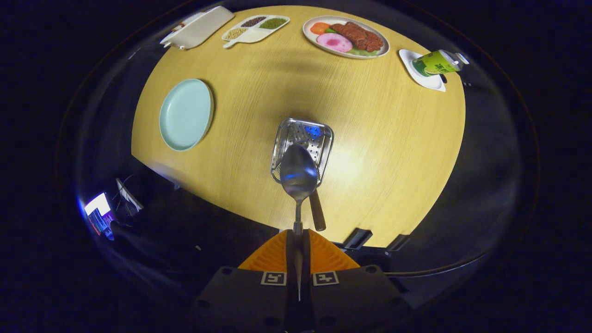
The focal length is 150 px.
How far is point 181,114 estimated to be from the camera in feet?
0.902

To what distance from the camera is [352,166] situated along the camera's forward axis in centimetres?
29.0

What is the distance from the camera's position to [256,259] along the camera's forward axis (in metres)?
0.085

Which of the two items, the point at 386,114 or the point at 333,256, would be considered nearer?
the point at 333,256

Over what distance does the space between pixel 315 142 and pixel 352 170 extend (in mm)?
101

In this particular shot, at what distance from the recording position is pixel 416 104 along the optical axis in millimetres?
235

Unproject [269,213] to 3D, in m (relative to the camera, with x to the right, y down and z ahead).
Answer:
(-0.073, 0.112, 0.341)

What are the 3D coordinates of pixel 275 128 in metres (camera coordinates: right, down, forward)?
(-0.048, -0.099, 0.281)

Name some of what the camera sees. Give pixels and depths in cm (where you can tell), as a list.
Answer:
- pale blue-green plate [186, 115]: 27.7 cm
- small lit screen [98, 206]
- wire cutlery holder [303, 138]
- brown wooden handle [317, 212]
- white divided tray [255, 28]
- round wooden table [379, 138]: 26.9 cm

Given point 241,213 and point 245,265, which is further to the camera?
point 241,213

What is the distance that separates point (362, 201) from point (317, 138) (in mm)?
185

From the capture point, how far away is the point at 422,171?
27.9 centimetres

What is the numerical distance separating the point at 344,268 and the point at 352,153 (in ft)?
0.816

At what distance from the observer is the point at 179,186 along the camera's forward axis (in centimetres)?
35.0

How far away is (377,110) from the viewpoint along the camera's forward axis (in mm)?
252

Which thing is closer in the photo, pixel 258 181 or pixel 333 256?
pixel 333 256

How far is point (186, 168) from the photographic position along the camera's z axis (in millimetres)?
328

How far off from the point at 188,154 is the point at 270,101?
259mm
